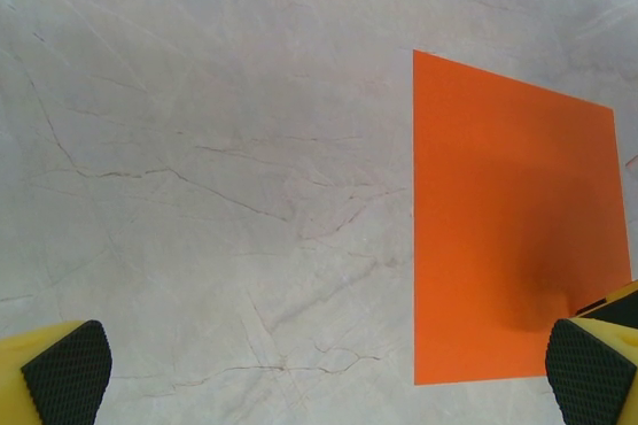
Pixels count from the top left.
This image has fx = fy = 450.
The orange sheet at (521,237): how far in front of the fingers, along the direction the hand points? Measure in meters. Digits only.
Answer:
0.168
Exercise: find the lateral displacement from the fingertips to the orange sheet at (521,237). Measure in meters. Digits only. Positive means left.
Answer:
-0.125
